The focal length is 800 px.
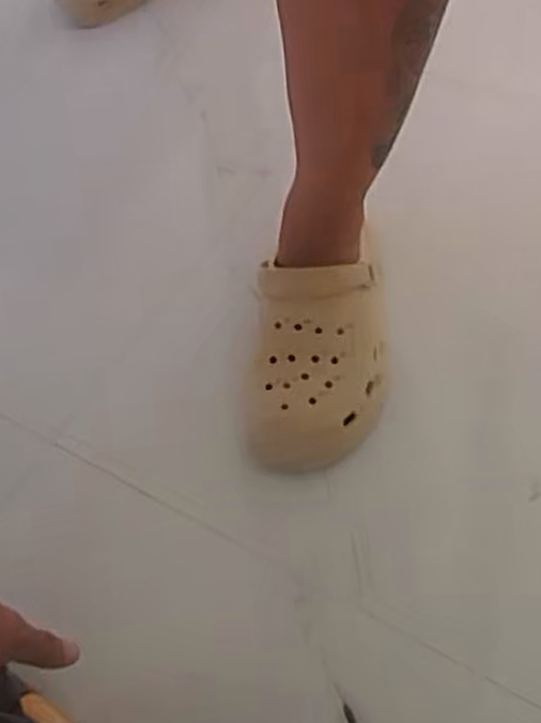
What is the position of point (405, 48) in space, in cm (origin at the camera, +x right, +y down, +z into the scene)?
(8.5, -19.5, 50.7)

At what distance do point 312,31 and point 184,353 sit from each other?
1.321ft

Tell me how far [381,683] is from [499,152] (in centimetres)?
65.5

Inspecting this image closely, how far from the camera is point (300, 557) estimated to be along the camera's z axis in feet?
2.156

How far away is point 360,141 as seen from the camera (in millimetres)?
564

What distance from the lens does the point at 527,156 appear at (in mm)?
937

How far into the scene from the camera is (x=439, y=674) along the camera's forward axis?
589 millimetres

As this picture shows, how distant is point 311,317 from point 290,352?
38 millimetres

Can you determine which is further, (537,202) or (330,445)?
(537,202)

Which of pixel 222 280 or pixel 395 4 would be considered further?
pixel 222 280

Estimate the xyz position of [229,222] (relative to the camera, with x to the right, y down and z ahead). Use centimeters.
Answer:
(-4.4, -15.2, 89.6)

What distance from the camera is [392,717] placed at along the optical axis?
57.0 centimetres

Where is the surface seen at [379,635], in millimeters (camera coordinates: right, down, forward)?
(84, 212, 601)

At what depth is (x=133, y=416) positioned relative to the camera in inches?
32.64

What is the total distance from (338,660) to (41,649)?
218 mm

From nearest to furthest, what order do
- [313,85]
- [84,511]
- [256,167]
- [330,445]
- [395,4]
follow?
[395,4] < [313,85] < [330,445] < [84,511] < [256,167]

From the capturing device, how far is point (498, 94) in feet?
3.190

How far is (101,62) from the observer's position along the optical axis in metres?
1.460

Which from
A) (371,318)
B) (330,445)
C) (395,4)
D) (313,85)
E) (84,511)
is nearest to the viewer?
(395,4)

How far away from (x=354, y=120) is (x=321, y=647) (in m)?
0.385

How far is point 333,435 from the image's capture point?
2.172 ft

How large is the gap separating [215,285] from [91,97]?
72.4 cm

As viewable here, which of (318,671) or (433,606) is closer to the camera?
(318,671)
